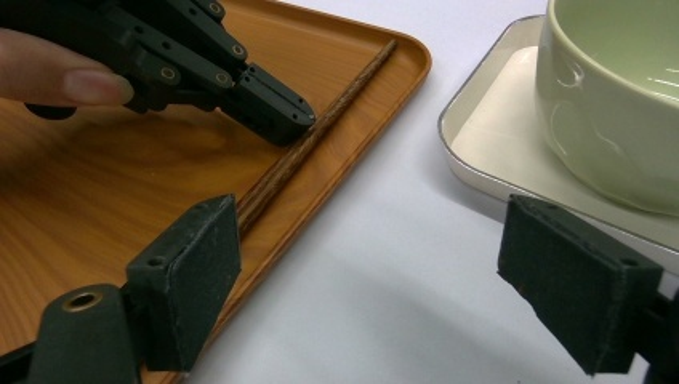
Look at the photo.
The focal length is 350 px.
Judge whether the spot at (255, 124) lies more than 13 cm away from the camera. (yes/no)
yes
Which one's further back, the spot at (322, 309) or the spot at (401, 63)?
the spot at (401, 63)
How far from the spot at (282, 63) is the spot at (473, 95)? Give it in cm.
12.4 cm
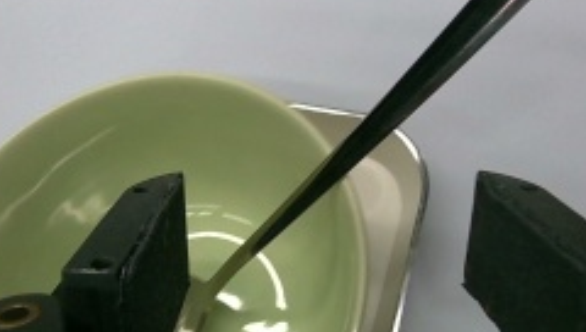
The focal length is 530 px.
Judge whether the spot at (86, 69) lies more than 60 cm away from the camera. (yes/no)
no
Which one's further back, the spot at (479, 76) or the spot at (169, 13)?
the spot at (169, 13)
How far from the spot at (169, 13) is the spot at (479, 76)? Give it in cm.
15.3 cm
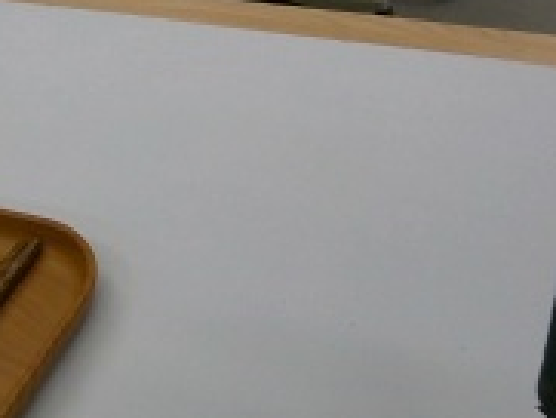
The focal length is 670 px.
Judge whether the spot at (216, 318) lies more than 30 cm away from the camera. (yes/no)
no
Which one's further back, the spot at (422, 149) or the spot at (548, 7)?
the spot at (548, 7)
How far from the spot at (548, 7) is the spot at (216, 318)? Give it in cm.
206.4 cm
